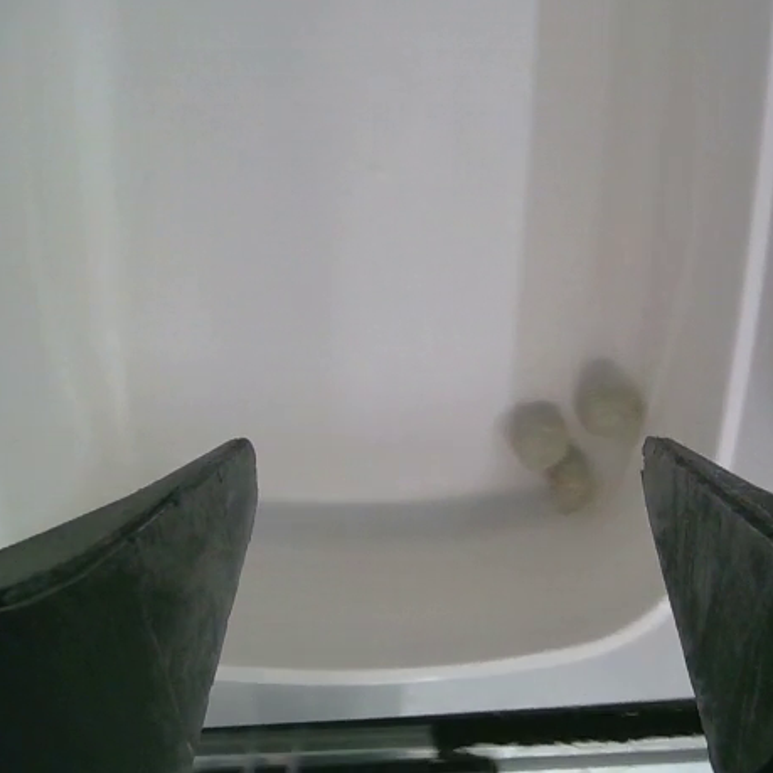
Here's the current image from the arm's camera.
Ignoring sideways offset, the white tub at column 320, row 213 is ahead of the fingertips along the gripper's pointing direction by 204mm.
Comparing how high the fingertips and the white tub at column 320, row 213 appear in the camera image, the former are lower.
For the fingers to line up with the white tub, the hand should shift 69mm left.
